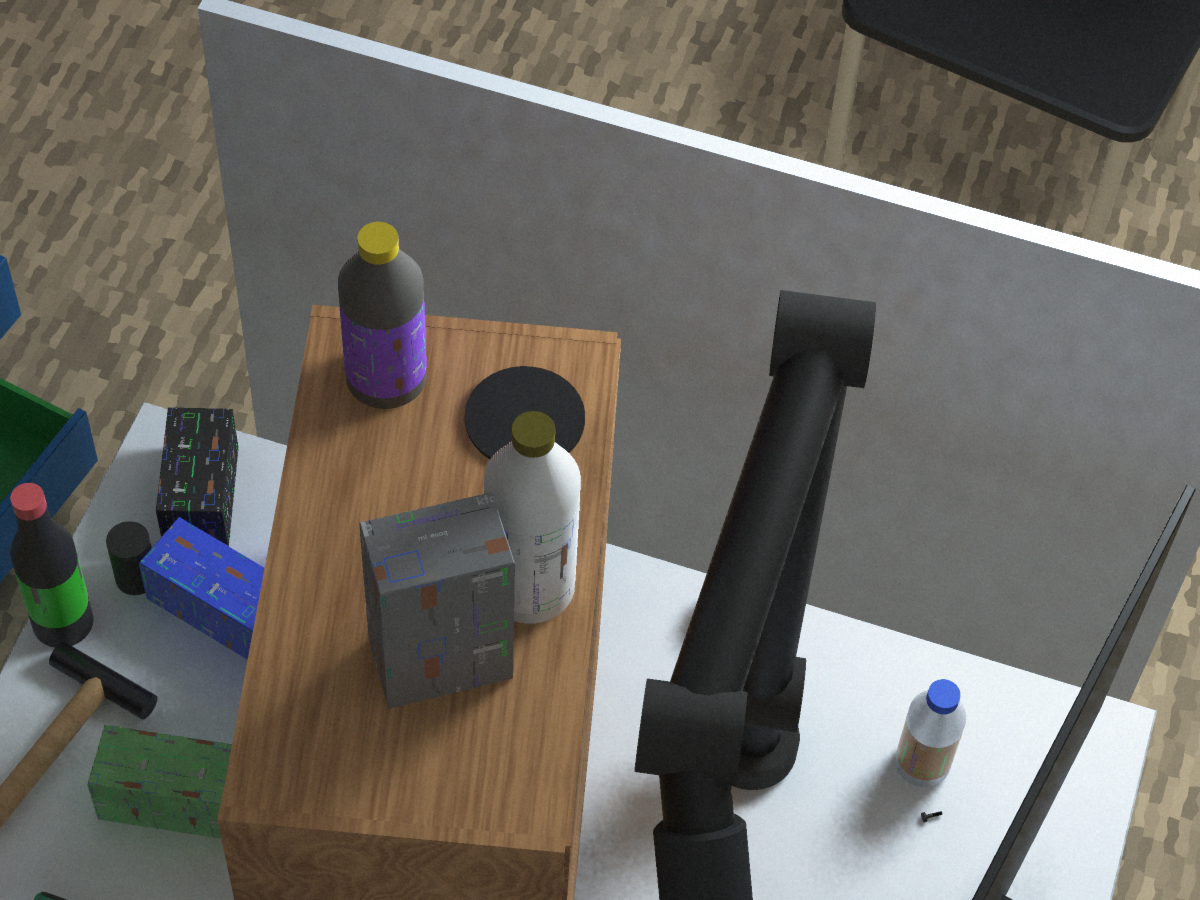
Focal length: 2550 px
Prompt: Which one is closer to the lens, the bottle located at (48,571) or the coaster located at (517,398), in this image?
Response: the coaster

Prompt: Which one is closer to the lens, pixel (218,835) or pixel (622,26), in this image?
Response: pixel (218,835)

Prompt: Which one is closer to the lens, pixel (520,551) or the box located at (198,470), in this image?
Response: pixel (520,551)

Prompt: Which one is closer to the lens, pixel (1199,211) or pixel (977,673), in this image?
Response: pixel (977,673)

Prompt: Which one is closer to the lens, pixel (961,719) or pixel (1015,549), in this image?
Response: pixel (961,719)

